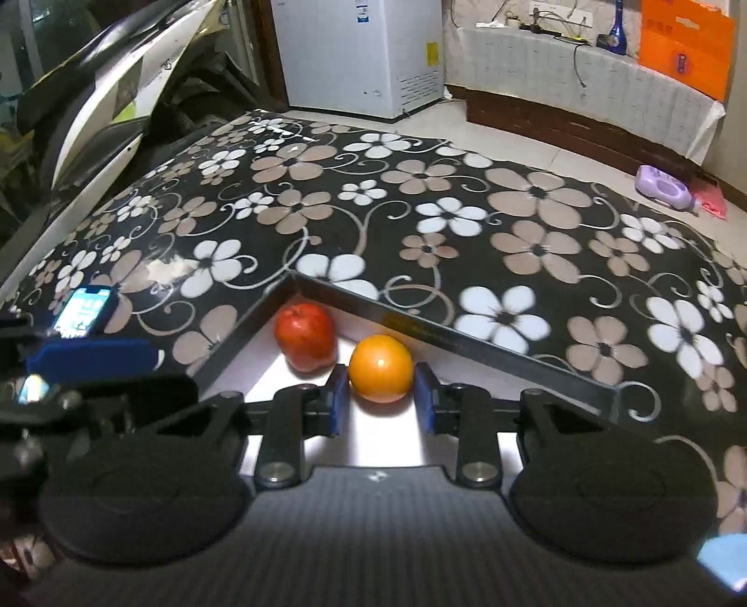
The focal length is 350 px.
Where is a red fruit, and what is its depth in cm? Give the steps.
Pixel: (304, 327)
Edge pixels: (295, 304), (317, 369)
Size in the image = √((317 − 295)² + (369 − 304)²) = 69 px
Real size ≈ 3.5 cm
Distance = focal length × real size ÷ size in the image = 350 × 3.5 ÷ 69 = 17.8 cm
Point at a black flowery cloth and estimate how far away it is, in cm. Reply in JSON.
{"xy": [546, 266], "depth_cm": 22.9}
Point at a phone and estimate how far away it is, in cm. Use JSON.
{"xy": [89, 308], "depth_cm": 22.4}
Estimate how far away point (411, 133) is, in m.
1.522
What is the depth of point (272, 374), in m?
0.185
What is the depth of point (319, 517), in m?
0.045
